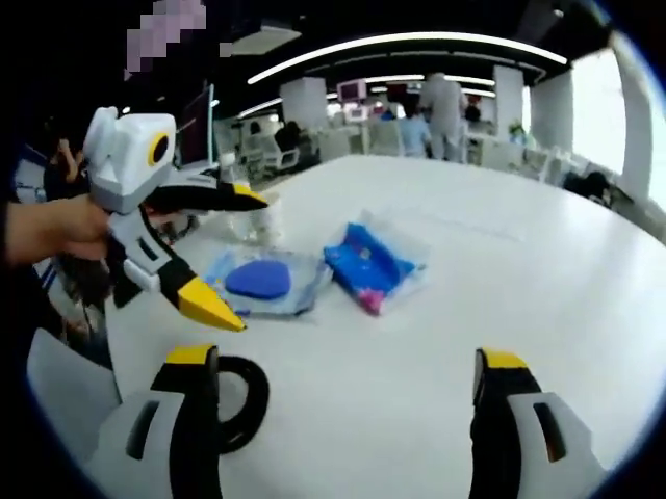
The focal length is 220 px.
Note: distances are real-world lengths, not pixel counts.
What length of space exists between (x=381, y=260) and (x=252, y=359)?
0.195 metres

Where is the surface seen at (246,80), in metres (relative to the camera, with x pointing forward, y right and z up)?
(3.787, -2.403, 4.274)

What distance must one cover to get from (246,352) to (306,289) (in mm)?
108

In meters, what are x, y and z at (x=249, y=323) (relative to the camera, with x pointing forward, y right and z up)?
(0.242, -0.115, -0.086)

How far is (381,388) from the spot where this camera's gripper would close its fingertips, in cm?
7.9

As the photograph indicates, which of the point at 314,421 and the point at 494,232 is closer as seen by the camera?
the point at 314,421

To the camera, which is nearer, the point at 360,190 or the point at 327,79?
the point at 360,190

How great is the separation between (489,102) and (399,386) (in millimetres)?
6071

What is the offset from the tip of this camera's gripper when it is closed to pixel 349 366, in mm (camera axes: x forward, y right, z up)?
(63, -6, -52)

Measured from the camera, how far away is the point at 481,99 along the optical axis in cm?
355.0

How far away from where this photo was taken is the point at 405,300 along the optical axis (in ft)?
0.822

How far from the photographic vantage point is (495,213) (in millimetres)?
407

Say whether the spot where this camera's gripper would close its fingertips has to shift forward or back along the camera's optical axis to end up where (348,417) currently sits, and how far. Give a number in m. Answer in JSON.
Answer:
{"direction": "forward", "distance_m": 0.020}

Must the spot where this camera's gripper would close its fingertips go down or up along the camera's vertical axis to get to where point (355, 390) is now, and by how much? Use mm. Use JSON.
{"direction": "down", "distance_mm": 67}

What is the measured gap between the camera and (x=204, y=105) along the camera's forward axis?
0.423 metres

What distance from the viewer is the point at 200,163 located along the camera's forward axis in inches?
20.45

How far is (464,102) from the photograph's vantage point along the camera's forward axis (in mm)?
1822

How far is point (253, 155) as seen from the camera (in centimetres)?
330.8

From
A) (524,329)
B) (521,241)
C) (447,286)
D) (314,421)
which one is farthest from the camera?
(521,241)

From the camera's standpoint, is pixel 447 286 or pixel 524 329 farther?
pixel 447 286

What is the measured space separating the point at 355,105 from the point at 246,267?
11.492 ft

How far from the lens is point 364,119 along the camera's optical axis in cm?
296.2

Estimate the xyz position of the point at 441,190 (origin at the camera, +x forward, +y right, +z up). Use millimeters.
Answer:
(532, 263, 168)

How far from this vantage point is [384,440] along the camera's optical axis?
0.415 ft

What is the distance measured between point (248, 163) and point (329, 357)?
13.502 ft

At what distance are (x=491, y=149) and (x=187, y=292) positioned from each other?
3174 millimetres

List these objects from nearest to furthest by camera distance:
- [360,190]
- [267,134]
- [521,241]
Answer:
[521,241], [360,190], [267,134]
